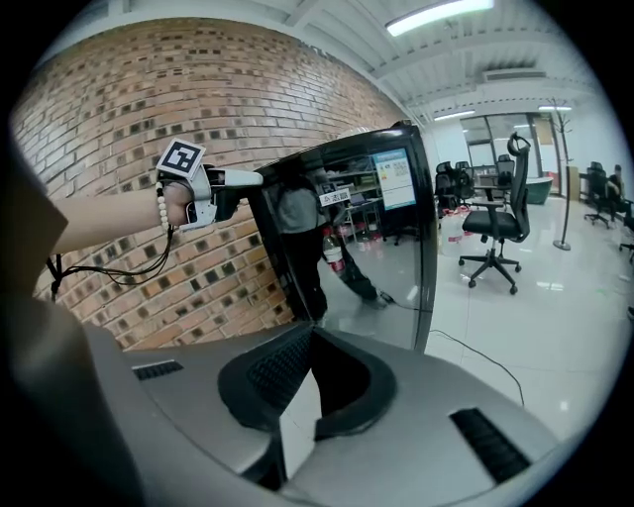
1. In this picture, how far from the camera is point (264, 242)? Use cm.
Approx. 33.9cm.
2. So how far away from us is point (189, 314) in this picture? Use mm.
Approx. 450mm.
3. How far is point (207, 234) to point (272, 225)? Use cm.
Approx. 36.0cm.
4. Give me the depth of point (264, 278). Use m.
Approx. 0.660m.
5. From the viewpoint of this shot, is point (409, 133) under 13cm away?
No.
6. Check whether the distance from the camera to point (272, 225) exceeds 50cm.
No.
